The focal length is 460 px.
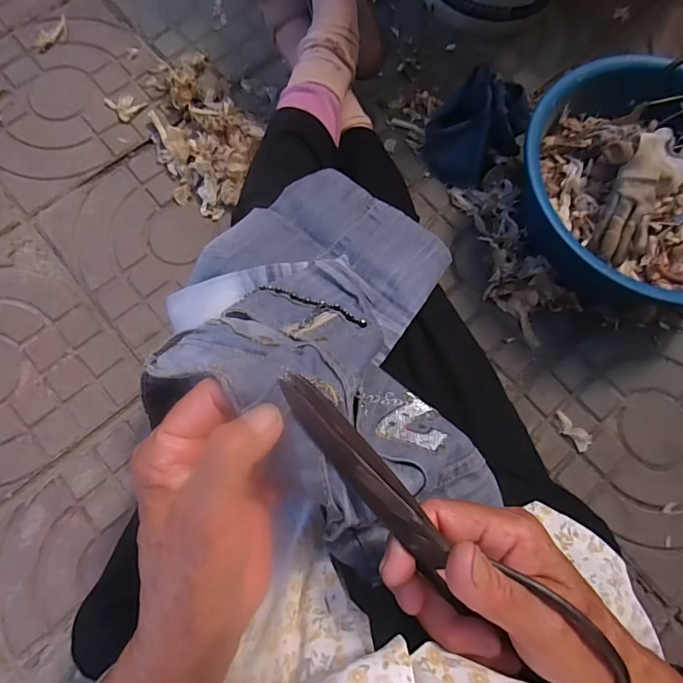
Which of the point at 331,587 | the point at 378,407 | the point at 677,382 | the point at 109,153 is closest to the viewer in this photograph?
the point at 331,587

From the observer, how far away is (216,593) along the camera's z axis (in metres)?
0.180

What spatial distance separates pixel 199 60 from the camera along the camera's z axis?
0.708 metres

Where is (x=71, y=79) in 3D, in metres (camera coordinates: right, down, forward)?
(-0.418, -0.406, 0.708)

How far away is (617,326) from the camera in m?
0.618

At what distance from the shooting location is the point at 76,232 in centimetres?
64.7

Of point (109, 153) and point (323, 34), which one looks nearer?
point (323, 34)

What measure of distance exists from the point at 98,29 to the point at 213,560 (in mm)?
877

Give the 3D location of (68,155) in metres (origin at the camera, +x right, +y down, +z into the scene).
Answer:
(-0.407, -0.277, 0.681)

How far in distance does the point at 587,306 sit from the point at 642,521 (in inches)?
10.89

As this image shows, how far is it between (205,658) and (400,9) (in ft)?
2.971

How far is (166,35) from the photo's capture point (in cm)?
73.4

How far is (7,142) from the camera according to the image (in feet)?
2.241

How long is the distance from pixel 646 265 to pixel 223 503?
608 millimetres

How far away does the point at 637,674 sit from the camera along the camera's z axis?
202mm

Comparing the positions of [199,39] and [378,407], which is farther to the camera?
[199,39]

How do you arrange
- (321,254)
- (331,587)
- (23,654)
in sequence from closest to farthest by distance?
1. (331,587)
2. (321,254)
3. (23,654)

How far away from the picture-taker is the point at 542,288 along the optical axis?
0.608m

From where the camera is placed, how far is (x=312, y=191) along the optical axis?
0.468 m

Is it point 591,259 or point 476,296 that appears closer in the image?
point 591,259

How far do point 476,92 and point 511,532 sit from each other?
1.999ft

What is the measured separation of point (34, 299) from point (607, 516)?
793mm

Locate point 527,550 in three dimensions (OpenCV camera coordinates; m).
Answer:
(0.085, 0.095, 0.208)
